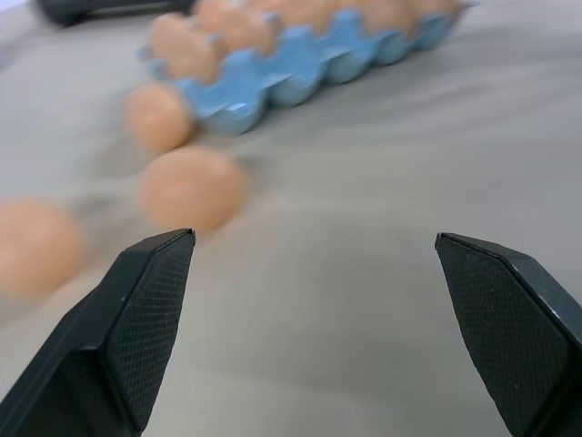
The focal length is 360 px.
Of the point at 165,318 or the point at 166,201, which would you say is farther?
the point at 166,201

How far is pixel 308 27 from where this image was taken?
0.25m

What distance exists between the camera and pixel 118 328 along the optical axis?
2.37 inches

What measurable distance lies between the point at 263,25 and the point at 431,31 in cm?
13.3

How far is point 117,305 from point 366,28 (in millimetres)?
261

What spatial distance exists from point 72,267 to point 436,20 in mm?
295

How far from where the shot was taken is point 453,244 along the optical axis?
3.76 inches

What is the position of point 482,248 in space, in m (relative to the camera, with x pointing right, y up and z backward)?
(0.045, -0.007, -0.083)

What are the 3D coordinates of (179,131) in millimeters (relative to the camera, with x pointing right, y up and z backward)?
(-68, 54, -218)

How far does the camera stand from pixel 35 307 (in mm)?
168

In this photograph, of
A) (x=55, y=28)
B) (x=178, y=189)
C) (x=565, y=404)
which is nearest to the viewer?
(x=565, y=404)

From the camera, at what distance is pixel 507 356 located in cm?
7.0

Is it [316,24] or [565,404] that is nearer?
[565,404]

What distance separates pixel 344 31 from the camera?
25.2cm

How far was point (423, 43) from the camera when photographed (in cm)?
28.6

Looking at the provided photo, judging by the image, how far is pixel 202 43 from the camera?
235mm

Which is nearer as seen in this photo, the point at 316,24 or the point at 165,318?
the point at 165,318

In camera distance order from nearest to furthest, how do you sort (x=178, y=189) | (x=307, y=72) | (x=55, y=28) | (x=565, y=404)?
(x=565, y=404) < (x=178, y=189) < (x=307, y=72) < (x=55, y=28)

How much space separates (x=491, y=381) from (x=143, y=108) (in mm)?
212

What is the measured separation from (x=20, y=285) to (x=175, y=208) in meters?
0.07

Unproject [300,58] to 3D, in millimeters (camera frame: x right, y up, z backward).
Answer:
(6, 110, -242)

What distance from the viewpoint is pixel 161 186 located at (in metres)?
0.16
